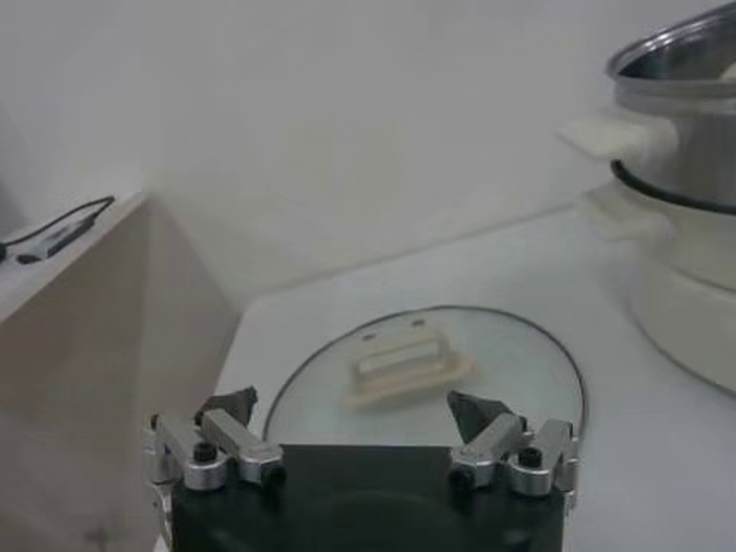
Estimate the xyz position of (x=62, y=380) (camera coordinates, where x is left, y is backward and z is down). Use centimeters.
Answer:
(52.4, -80.3, 17.8)

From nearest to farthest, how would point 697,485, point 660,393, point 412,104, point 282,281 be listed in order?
point 697,485, point 660,393, point 412,104, point 282,281

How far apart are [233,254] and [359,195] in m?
0.202

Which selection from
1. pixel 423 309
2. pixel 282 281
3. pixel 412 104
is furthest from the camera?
pixel 282 281

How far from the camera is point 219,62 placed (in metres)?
0.589

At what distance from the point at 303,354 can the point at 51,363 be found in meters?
0.514

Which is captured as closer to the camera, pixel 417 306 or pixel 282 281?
pixel 417 306

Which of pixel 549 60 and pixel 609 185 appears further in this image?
pixel 549 60

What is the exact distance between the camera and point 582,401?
39.1cm

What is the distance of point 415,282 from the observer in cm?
62.4

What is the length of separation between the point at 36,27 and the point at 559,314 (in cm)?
68.2

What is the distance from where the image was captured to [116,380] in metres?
0.805

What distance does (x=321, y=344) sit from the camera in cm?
56.8

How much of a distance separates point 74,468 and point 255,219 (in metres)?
0.640

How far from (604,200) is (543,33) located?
301 millimetres

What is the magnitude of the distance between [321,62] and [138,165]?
0.281m

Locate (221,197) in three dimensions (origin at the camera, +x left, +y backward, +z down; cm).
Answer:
(20.3, -66.6, -10.8)

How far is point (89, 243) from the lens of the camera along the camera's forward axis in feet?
1.652

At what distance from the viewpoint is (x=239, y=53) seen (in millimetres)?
585

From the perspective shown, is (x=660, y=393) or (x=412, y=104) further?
(x=412, y=104)

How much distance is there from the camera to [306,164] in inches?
25.45

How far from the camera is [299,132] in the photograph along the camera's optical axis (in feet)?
2.061

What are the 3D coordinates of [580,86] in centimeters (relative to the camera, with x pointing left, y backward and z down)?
(-25.4, -60.7, -22.7)
